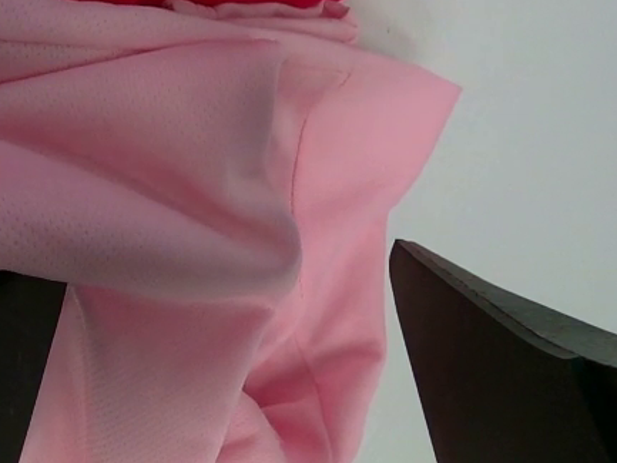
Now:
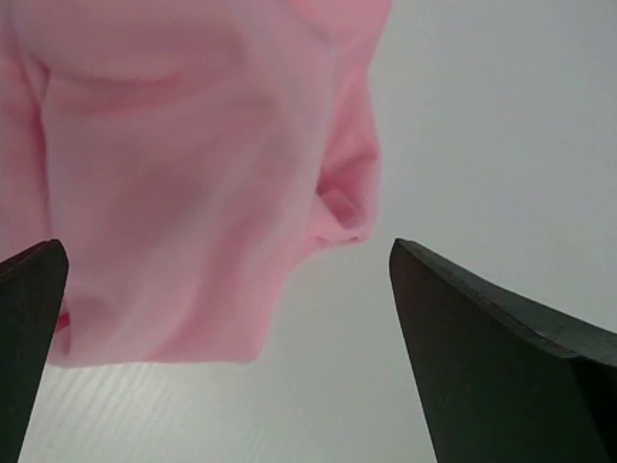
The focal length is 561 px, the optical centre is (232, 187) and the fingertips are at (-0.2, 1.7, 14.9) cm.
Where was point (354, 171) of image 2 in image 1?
[343, 373]
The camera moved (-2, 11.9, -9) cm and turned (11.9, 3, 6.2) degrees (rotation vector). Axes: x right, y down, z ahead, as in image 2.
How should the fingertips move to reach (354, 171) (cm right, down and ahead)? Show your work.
In image 1: (343, 373)
Lens distortion: small
With the camera's turn undone = (343, 373) rotated by (-11.9, -3, -6.2) degrees = (349, 498)
Disparity in y = 498 - 171 = 327 px
Pixels from centre = 498 - 187 = 311 px
Depth = (focal length · move down - pixels from centre · move ahead) / disparity = (561 · 11.9 - 311 · (-9)) / 327 = (6675.9 - (-2799)) / 327 = 9474.9 / 327 = 29.0 cm
Right of the camera = (x - centre x) · depth / focal length = (354 - 232) · 29.0 / 561 = 6.3 cm
Down from the camera = (y - centre y) · depth / focal length = (171 - 187) · 29.0 / 561 = -0.8 cm
From the fingertips = (right, down, depth) - fingertips = (6.3, -0.8, 29.0) - (-0.2, 1.7, 14.9) = (6.5, -2.5, 14.1) cm
Between the fingers? no
